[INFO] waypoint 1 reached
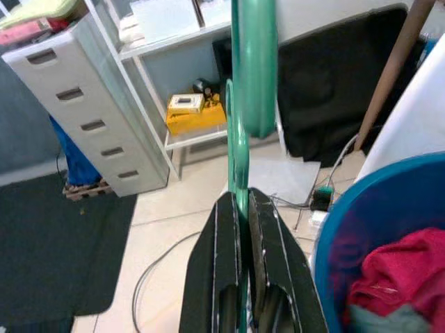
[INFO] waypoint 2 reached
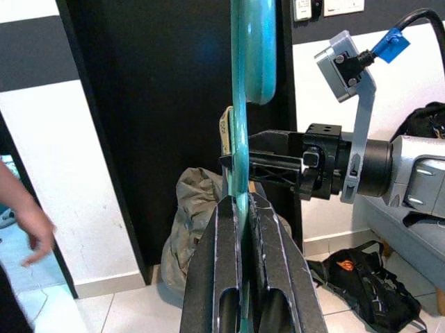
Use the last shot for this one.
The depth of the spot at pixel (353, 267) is 113.6cm.
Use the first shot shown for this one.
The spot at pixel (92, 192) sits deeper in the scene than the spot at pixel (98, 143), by 23.7cm.
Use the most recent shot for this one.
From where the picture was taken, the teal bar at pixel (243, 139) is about 9.5cm away.
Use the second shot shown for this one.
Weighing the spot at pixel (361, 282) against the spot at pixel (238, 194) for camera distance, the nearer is the spot at pixel (238, 194).
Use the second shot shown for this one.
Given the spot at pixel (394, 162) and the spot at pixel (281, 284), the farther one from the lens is the spot at pixel (394, 162).
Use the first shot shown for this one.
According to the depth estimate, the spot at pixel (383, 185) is 28.9cm from the camera.
